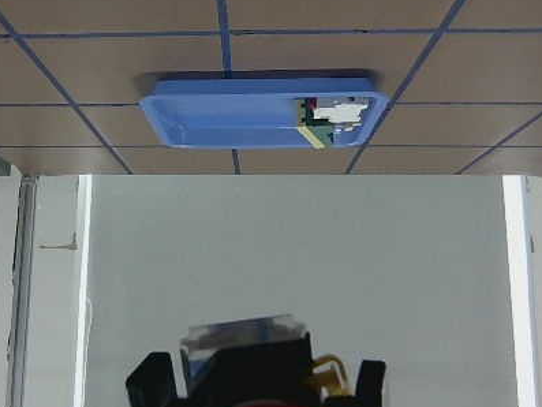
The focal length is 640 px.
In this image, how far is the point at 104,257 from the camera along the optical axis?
2547mm

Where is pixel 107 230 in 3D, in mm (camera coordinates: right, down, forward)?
(-673, 110, 2565)

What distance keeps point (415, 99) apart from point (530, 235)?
180.6cm

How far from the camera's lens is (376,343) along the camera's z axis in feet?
8.254

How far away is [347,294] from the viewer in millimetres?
2540

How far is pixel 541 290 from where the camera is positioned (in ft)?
8.230

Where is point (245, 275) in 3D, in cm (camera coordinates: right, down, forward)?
(-10.4, 28.7, 254.5)

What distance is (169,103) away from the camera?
0.925 m

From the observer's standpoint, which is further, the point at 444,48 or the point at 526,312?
the point at 526,312

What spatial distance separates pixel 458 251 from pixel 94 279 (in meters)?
1.450

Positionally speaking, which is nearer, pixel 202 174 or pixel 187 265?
pixel 202 174

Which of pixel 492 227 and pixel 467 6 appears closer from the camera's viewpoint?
pixel 467 6

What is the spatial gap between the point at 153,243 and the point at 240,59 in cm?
186.2

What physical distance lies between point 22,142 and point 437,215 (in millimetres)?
1843

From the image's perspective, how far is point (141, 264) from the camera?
8.348 ft

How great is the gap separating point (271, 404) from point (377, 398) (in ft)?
0.238

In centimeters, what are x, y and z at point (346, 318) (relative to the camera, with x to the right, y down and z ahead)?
(29.1, 45.2, 252.8)

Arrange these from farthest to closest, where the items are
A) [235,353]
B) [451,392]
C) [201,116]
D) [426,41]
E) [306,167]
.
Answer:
[451,392]
[306,167]
[201,116]
[426,41]
[235,353]

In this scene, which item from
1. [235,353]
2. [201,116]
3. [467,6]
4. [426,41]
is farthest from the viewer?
[201,116]

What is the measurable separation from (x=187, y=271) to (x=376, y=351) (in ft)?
2.621

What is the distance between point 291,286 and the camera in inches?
100.09

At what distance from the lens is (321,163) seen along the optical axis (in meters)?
1.315

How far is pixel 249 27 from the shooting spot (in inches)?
27.60
